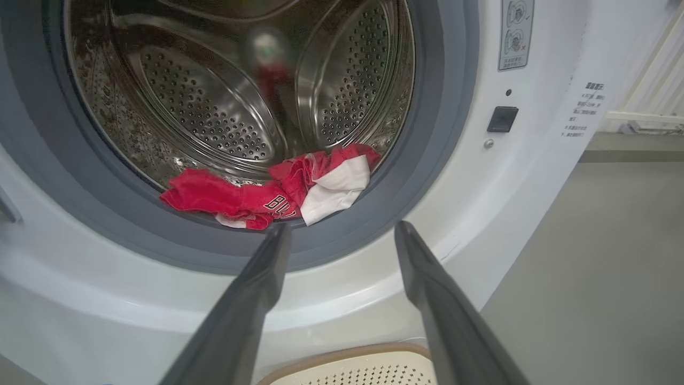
Q1. Please tell me the depth of the point at (491, 151) as seen from the camera. No need to be exact.
A1. 23 cm.

Q2. Please tell me the depth of the point at (153, 266) as seen from the camera. No need to be exact.
A2. 23 cm.

Q3. Please tell me the depth of the point at (300, 306) as seen from the camera. No need to be exact.
A3. 30 cm.

Q4. Please tell me the depth of the point at (414, 140) as seen from the camera. No need to be exact.
A4. 23 cm.

